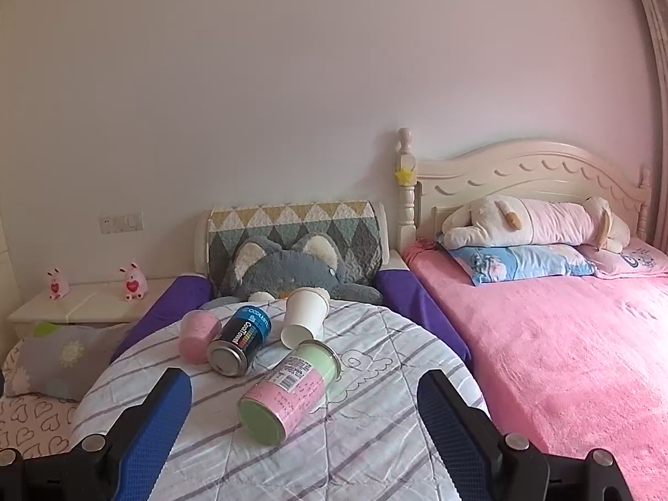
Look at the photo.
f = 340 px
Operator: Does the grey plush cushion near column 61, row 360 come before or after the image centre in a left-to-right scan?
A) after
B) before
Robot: B
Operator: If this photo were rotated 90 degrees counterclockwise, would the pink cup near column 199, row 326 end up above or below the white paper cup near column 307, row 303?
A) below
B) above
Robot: A
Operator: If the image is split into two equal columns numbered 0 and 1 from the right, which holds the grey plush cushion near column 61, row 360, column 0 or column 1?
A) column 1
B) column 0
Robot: A
